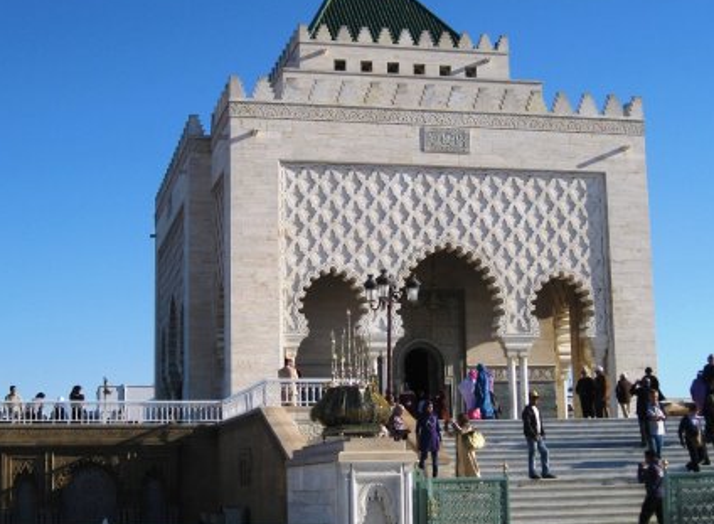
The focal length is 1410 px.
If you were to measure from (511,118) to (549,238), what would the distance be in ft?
7.16

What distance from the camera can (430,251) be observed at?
77.1ft

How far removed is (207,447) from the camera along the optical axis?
2097 cm

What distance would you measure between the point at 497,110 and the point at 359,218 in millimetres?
3159

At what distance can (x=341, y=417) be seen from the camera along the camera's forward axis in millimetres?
12320

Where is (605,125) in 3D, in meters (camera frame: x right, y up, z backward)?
(4.38, 2.40, -24.72)

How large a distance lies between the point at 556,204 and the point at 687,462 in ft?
27.6

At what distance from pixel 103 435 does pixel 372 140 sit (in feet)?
22.2

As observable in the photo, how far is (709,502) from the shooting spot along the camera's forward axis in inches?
502

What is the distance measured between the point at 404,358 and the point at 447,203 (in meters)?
3.02

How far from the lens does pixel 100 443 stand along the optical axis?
2066cm

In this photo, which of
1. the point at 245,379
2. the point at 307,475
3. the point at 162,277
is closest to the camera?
the point at 307,475

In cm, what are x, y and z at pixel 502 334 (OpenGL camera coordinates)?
(243, -121, -2348)

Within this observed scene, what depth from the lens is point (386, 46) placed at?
2606cm

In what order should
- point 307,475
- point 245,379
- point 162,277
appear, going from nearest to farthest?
point 307,475
point 245,379
point 162,277

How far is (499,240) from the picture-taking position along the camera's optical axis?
23850mm

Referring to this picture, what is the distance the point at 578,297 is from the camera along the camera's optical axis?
80.3 feet

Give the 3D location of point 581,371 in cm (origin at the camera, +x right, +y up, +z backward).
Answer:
(393, -191, -2457)

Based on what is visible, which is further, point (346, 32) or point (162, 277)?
point (162, 277)

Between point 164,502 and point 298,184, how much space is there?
576 centimetres

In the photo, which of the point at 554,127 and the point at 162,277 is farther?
the point at 162,277

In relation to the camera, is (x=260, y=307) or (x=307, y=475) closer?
(x=307, y=475)

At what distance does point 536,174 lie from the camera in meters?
24.3
